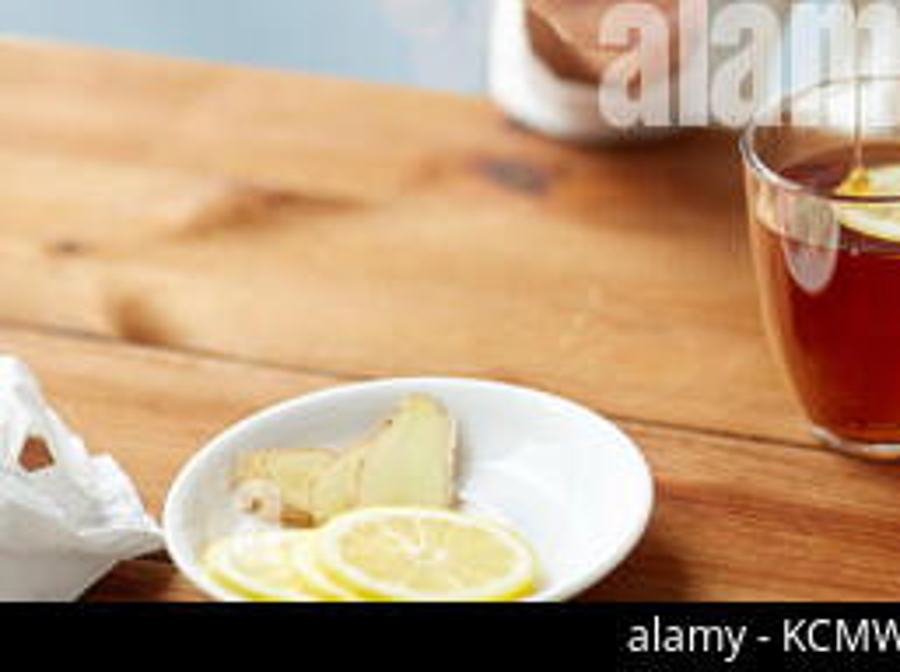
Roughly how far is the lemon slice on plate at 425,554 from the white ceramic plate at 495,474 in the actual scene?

6.0 centimetres

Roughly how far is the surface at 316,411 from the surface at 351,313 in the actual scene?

10.0 centimetres

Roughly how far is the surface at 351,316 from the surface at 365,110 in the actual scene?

18.2 centimetres

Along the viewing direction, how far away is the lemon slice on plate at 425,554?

74.7 centimetres

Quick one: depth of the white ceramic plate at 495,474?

80.4 centimetres

